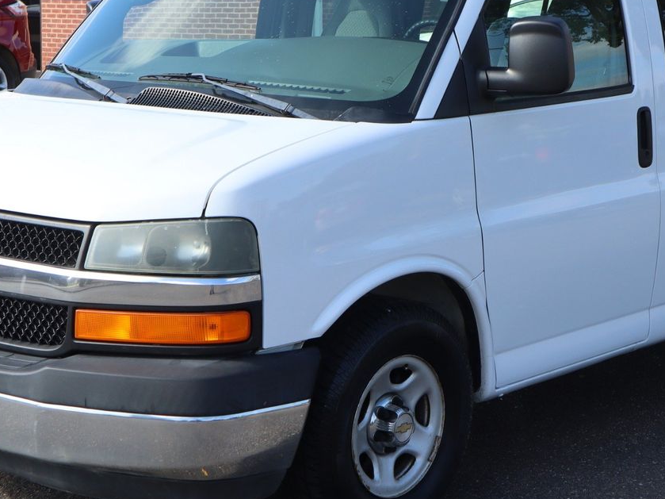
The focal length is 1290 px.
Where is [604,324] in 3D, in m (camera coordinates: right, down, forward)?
(1.00, 0.28, 4.72)

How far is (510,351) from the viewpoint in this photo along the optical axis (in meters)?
4.41

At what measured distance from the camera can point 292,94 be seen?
4.17 metres

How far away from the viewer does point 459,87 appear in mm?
4108

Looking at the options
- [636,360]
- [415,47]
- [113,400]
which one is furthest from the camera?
[636,360]

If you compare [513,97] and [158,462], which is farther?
[513,97]

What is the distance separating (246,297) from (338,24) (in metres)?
1.29

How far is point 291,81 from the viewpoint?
425 centimetres

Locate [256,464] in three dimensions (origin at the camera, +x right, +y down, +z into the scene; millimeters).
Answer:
(-214, 605, 3653)

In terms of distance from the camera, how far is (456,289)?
4.23 m

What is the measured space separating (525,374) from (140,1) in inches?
80.1

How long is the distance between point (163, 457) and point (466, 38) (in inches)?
65.0

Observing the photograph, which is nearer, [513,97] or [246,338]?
[246,338]

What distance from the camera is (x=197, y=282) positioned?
3.50 metres

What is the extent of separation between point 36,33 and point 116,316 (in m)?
18.1

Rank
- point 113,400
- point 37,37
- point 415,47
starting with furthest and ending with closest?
1. point 37,37
2. point 415,47
3. point 113,400

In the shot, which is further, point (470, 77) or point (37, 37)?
point (37, 37)

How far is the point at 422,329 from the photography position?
3.97 metres

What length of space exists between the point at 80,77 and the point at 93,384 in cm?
155

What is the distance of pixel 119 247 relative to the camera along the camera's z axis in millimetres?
3534

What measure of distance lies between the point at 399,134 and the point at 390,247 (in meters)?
0.35

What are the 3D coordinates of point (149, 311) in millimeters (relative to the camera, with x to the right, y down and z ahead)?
(-498, 168, 3540)

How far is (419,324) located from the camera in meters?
3.96
